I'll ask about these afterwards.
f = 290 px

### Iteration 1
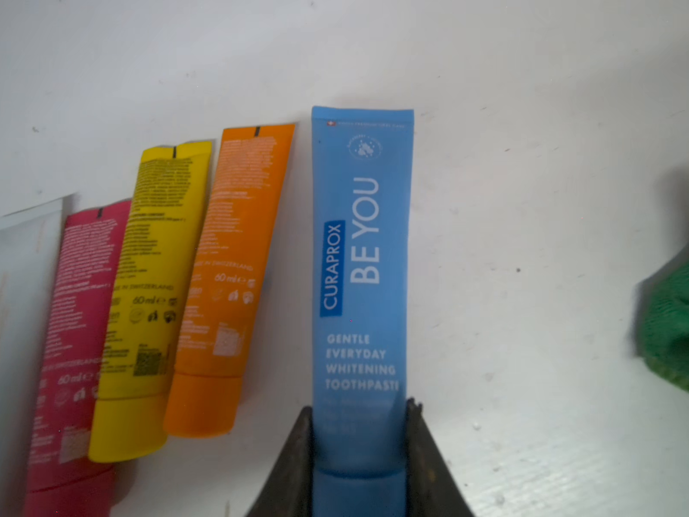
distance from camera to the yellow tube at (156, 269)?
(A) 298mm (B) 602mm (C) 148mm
(C)
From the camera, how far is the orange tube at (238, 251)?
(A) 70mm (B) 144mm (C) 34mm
(B)

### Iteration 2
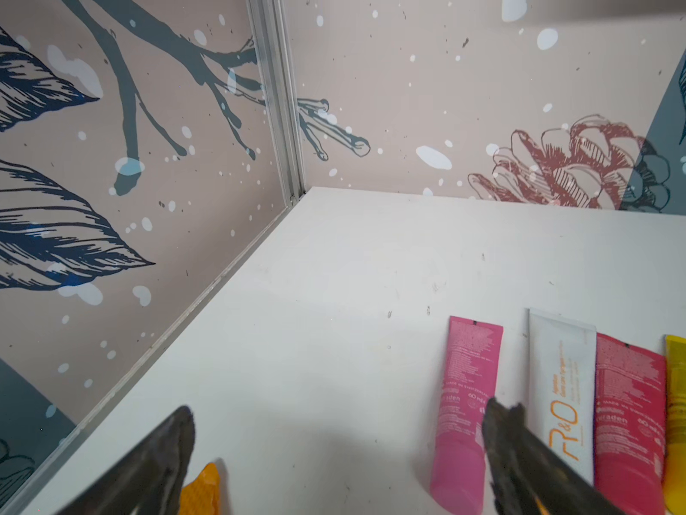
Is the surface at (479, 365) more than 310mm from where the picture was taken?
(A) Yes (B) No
(B)
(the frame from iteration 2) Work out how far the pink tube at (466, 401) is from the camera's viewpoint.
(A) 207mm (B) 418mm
(A)
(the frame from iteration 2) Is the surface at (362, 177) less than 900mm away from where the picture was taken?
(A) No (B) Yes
(B)
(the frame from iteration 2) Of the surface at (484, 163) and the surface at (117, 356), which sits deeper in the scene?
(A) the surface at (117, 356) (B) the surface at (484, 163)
(B)
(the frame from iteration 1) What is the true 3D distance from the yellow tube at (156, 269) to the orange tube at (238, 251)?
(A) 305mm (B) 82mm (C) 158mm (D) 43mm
(D)
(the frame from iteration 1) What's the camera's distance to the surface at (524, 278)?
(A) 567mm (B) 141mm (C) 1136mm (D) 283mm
(B)
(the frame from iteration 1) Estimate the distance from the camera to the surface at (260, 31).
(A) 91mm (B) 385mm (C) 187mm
(C)
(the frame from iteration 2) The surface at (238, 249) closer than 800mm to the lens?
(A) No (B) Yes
(B)
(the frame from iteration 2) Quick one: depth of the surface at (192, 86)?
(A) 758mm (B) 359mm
(B)
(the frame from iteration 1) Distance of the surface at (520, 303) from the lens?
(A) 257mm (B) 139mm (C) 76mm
(B)
